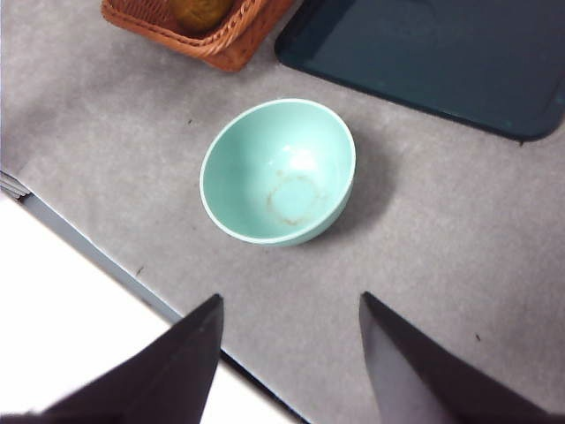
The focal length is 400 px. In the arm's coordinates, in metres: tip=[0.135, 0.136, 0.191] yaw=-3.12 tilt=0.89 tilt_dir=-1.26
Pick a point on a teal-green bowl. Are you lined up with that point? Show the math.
Teal-green bowl: pixel (277, 171)
Where the gripper would land if lowered vertically: (375, 365)
Error right in the picture ≈ -0.069 m
Error up in the picture ≈ 0.161 m
Picture right, in the arm's axes = (cos(yaw), sin(yaw)) = (cos(-3.12), sin(-3.12)) = (-1.000, -0.022)
Picture up, in the arm's axes = (-sin(yaw), cos(yaw)) = (0.022, -1.000)
Move = error right · picture right + error up · picture up = -0.069 · (-1.000, -0.022) + 0.161 · (0.022, -1.000) = (0.073, -0.159) m
New position = tip + move = (0.135, 0.136) + (0.073, -0.159) = (0.208, -0.023) m
Distance to move = √(0.073² + (-0.159)²) = 0.175 m
Lined up (within 0.02 m)? 0.175 ≥ 0.02, so no
